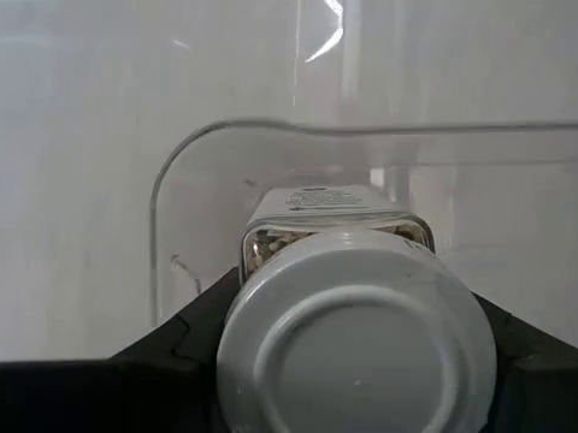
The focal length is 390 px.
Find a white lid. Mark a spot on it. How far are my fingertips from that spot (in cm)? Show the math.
Where the fingertips would meet: at (333, 288), depth ≈ 11.0 cm
White lid: at (358, 350), depth ≈ 6.3 cm
Forward = object depth - fingertip depth = 6.3 - 11.0 = -4.7 cm
Right of the fingertips ≈ 0.0 cm
Down from the fingertips ≈ 0.2 cm
Straight-line distance = √(forward² + right² + down²) = √((-4.7)² + 0.0² + 0.2²) = 4.7 cm
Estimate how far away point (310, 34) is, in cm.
22.8
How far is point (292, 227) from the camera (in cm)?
8.7
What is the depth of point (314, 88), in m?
0.231
